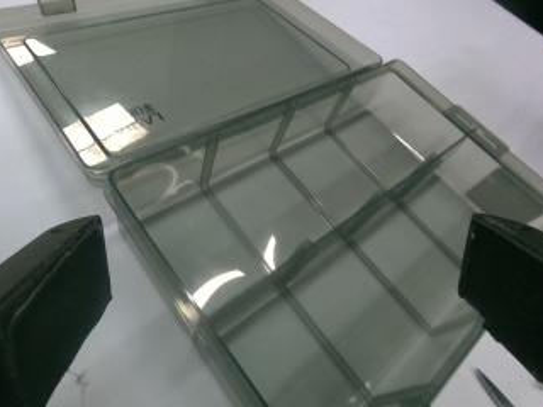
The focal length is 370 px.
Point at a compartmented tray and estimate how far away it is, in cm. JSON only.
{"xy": [296, 214], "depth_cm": 19.8}
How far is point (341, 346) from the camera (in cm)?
16.4
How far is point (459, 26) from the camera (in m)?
0.376
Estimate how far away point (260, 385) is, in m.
0.147
